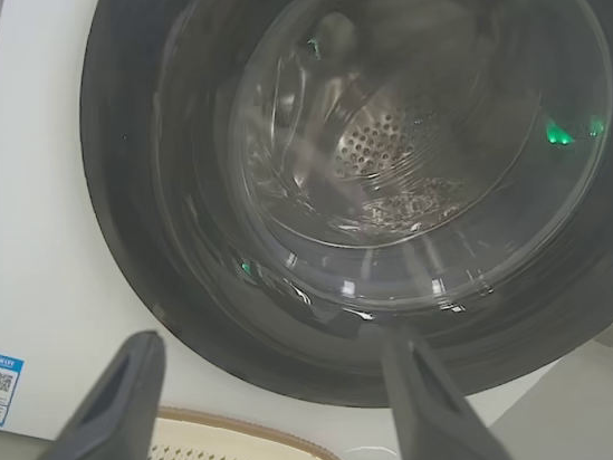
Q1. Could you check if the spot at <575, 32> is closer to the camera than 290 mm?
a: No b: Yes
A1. a

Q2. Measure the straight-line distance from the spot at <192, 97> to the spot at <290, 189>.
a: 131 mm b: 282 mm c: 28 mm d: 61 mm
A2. a

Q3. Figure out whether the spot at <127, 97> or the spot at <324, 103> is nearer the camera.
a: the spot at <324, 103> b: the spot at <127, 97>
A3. b

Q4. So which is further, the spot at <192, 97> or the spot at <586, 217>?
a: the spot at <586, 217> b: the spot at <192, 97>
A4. a

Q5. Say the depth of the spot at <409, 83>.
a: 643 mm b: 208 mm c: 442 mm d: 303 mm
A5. c

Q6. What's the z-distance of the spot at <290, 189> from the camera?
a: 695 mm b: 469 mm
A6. b

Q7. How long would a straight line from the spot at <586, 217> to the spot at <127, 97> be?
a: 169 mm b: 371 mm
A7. b

